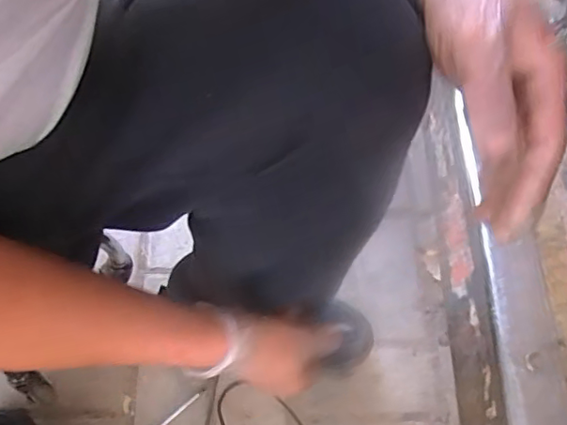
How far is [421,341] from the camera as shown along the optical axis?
738 millimetres

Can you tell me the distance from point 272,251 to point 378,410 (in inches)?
14.48

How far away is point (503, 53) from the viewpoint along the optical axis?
0.921 feet

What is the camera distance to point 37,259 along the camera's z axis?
35.8 cm

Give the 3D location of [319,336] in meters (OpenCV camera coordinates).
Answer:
(0.032, 0.116, 0.487)

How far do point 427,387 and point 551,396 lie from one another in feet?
1.089

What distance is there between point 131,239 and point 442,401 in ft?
1.579

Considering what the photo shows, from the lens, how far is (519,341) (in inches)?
16.21

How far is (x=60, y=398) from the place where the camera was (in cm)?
64.7

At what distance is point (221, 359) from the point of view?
400mm

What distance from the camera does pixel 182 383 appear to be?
0.662 metres

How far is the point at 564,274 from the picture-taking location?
437 millimetres

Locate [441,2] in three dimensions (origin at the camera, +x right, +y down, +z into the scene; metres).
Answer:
(0.082, -0.106, 0.307)

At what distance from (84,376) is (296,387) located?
13.53 inches

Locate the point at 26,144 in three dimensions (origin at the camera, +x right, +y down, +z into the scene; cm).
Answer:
(-17.9, -4.4, 38.5)

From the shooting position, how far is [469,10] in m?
0.292

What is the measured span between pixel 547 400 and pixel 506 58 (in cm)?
25.1
